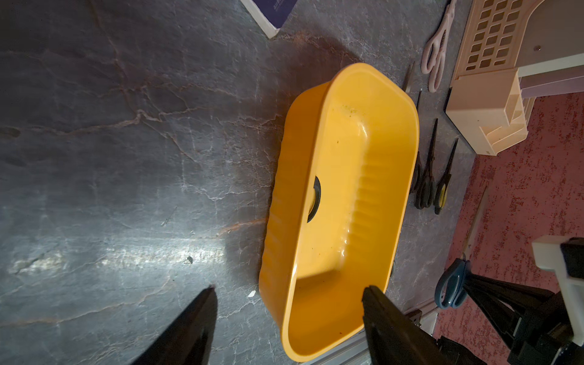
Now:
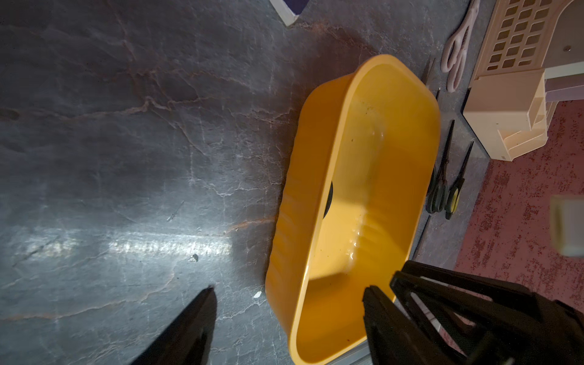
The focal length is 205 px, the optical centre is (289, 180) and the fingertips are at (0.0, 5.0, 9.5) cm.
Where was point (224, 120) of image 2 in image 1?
[213, 128]
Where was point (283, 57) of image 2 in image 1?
[267, 67]
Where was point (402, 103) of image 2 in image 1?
[382, 105]
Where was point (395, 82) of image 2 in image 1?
[372, 87]
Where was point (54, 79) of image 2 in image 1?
[52, 98]
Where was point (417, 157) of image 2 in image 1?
[398, 156]
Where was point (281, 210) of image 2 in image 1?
[271, 211]
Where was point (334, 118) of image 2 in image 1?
[315, 123]
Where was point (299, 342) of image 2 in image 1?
[292, 336]
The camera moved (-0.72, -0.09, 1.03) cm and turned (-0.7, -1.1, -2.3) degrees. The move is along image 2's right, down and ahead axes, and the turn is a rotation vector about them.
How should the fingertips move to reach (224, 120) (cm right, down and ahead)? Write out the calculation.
In image 1: (213, 128)
Lens distortion: small
Corrected for the turn = (213, 128) rotated by (0.7, 1.1, 2.3) degrees = (219, 123)
Parallax in x = 219 - 224 = -5 px, too small to triangulate
Depth by eye ≈ 15.3 cm
Right of the camera ≈ -4.9 cm
Down from the camera ≈ -4.2 cm
Offset = (right, down, depth) - fingertips = (-4.9, -4.2, 15.3) - (0.0, 5.0, 9.5) = (-4.9, -9.2, 5.8) cm
Would closing now pinch that exact spot? no
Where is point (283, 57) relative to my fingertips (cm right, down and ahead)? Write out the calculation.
In image 1: (267, 67)
Lens distortion: small
Corrected for the turn = (267, 67) rotated by (0.7, 1.1, 2.3) degrees = (275, 63)
Parallax in x = 275 - 283 = -8 px, too small to triangulate
Depth by eye ≈ 17.0 cm
Right of the camera ≈ -0.5 cm
Down from the camera ≈ -9.6 cm
Offset = (right, down, depth) - fingertips = (-0.5, -9.6, 17.0) - (0.0, 5.0, 9.5) = (-0.5, -14.6, 7.5) cm
Would closing now pinch that exact spot? no
